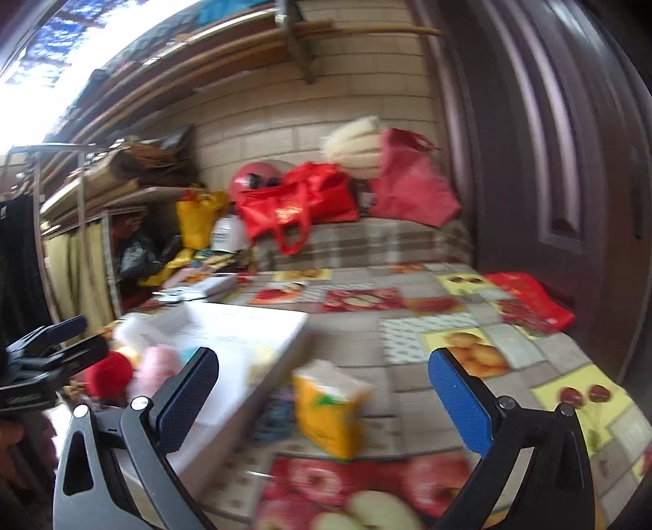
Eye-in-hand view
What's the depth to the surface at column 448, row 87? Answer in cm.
Around 66.5 centimeters.
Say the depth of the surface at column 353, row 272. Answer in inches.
The camera is 26.4 inches from the surface at column 353, row 272.
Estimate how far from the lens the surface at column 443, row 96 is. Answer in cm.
Its depth is about 71.6 centimeters.
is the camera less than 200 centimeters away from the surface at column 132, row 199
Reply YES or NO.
YES
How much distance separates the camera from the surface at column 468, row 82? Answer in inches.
Around 22.1 inches.
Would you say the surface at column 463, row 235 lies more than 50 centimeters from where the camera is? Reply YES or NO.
YES
